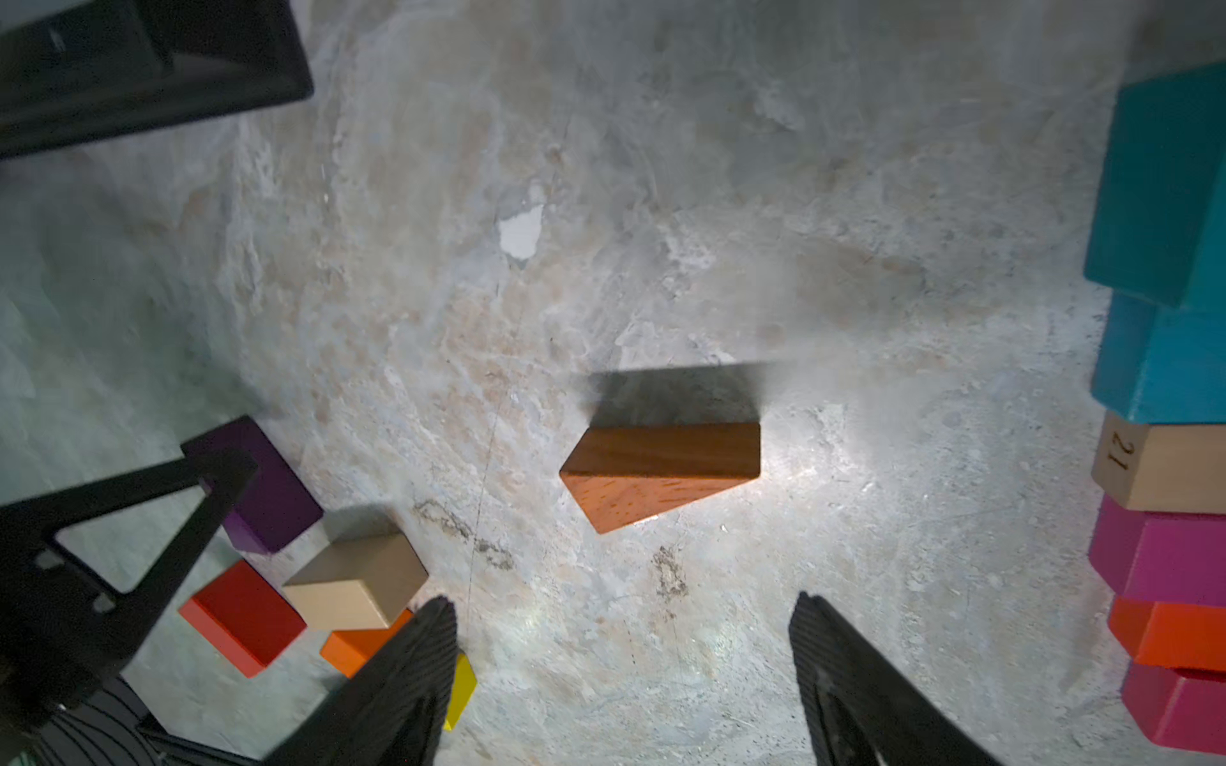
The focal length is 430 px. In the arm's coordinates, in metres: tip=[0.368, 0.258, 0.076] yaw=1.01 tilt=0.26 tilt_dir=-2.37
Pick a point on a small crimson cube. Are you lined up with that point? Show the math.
Small crimson cube: pixel (240, 613)
Where the gripper would land: (660, 494)
Offset right in the image ≈ -0.248 m
Offset up in the image ≈ -0.135 m
Image right, in the arm's axes = (cos(yaw), sin(yaw)) = (cos(1.01), sin(1.01)) = (0.532, 0.847)
Image up, in the arm's axes = (-sin(yaw), cos(yaw)) = (-0.847, 0.532)
Move = offset right × image right + offset up × image up = -0.248 × (0.532, 0.847) + (-0.135) × (-0.847, 0.532) = (-0.018, -0.282) m
New position = tip + move = (0.368, 0.258) + (-0.018, -0.282) = (0.350, -0.024) m
Distance to move = √((-0.018)² + (-0.282)²) = 0.283 m
Lined up (within 0.02 m)? 0.283 ≥ 0.02, so no
